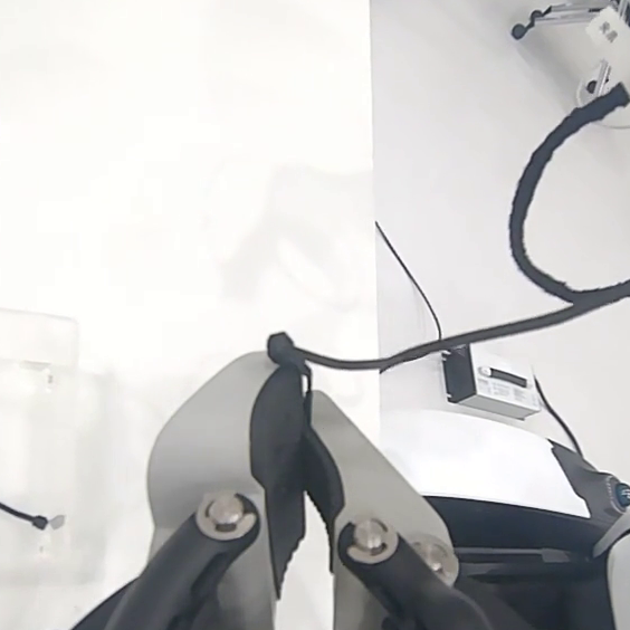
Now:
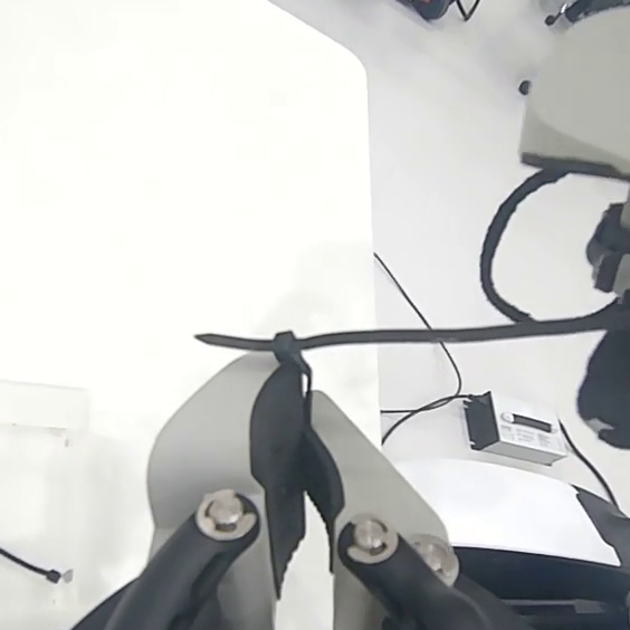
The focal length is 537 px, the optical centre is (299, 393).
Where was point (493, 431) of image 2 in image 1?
[470, 385]
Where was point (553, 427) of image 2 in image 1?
[528, 382]
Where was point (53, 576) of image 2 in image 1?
[39, 523]
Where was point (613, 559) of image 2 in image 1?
[583, 511]
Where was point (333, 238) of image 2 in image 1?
[333, 171]
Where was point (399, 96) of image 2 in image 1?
[389, 32]
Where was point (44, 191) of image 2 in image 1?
[19, 97]
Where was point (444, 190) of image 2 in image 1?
[430, 136]
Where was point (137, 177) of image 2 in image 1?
[124, 88]
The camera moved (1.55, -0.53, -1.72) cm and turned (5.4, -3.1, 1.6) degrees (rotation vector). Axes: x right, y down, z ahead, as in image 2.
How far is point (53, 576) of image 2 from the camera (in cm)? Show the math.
In image 1: (39, 523)
Lens distortion: too large to triangulate
Depth by eye ≈ 22.6 cm
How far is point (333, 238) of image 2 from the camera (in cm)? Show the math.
In image 1: (333, 171)
Lens distortion: small
Corrected for the turn = (333, 171) rotated by (-5.4, 3.1, -1.6) degrees = (355, 226)
Disparity in x = 355 - 333 = 22 px
Pixels from centre = 355 - 299 = 56 px
Depth = (focal length · move right - pixels from centre · move ahead) / disparity = (537 · 1.55 - 56 · (-1.72)) / 22 = (832.35 - (-96.32)) / 22 = 928.67 / 22 = 42.2 cm
